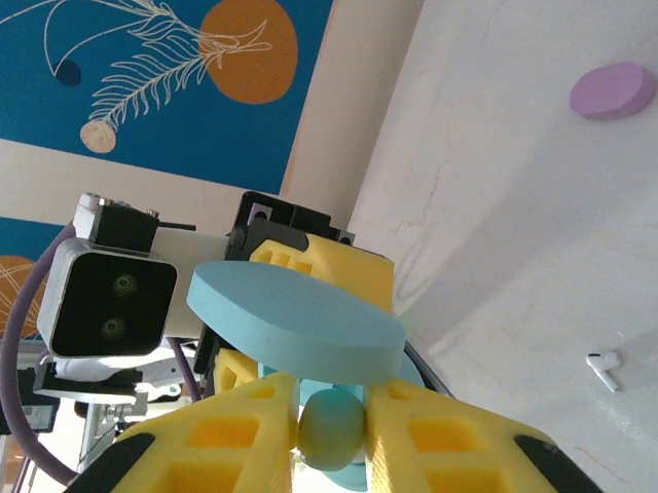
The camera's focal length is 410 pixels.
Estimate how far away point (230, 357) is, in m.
0.15
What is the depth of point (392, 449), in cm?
6.1
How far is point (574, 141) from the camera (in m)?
0.38
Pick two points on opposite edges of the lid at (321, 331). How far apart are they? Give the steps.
Real size ≈ 4.9 cm
Edges: (190, 289), (402, 357)
Apparent size = √((402 - 190)² + (357 - 289)²) = 223 px
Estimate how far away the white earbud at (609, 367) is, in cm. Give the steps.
Real size ≈ 2.2 cm
Edges: (598, 376), (620, 359)
Apparent size = √((620 - 598)² + (376 - 359)²) = 28 px
Distance from the camera = focal length · real size / apparent size = 410 · 2.2 / 28 = 32.2 cm
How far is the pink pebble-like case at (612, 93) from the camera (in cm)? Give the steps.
Real size ≈ 4.6 cm
Edges: (606, 65), (619, 118)
Apparent size = √((619 - 606)² + (118 - 65)²) = 55 px
Distance from the camera = focal length · real size / apparent size = 410 · 4.6 / 55 = 34.3 cm
